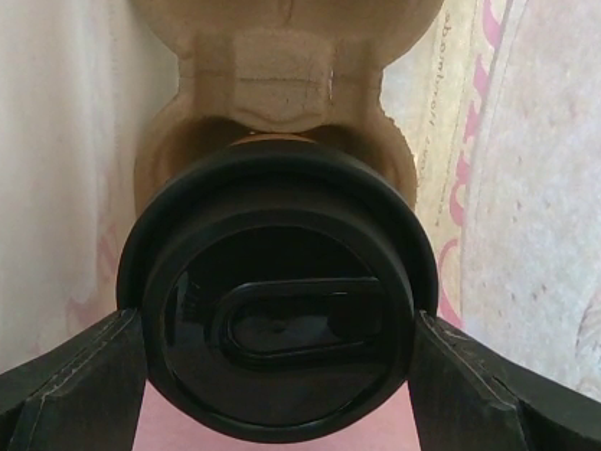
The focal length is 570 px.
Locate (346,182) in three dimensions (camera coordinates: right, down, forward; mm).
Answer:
(11, -11, 143)

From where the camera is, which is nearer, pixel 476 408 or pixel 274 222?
pixel 476 408

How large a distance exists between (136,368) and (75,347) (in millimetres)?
29

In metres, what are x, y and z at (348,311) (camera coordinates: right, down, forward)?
(0.012, 0.021, 0.141)

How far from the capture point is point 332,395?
0.150 metres

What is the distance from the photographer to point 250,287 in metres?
0.136

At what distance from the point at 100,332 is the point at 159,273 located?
0.062 feet

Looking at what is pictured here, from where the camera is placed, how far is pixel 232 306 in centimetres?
13.8

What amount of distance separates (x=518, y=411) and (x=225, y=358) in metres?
0.079

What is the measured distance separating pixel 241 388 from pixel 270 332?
0.018m

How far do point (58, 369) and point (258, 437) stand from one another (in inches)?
2.79

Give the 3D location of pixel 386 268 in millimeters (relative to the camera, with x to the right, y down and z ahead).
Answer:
(20, 10, 136)

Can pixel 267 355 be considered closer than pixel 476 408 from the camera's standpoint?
No

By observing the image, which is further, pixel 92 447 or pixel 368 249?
pixel 368 249

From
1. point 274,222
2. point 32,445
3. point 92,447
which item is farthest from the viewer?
point 274,222

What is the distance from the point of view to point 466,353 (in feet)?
0.366

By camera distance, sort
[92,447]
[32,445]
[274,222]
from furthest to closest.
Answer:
[274,222]
[92,447]
[32,445]

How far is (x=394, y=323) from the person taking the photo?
0.463 ft

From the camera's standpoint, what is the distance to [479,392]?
0.097m

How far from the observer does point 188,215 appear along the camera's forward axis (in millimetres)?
138

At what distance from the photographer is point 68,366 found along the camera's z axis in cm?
10.1

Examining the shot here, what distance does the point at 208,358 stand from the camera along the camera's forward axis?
142 mm

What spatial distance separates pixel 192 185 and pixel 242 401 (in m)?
0.058
